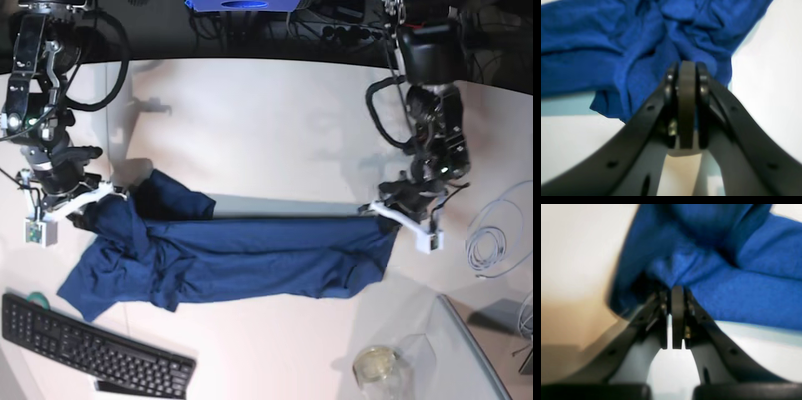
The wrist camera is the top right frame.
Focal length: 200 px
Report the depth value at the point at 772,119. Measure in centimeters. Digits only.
23.3
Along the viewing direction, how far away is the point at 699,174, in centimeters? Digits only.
24.2
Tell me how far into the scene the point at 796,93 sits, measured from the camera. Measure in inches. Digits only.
9.1
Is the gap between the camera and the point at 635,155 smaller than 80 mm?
yes
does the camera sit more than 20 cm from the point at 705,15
yes
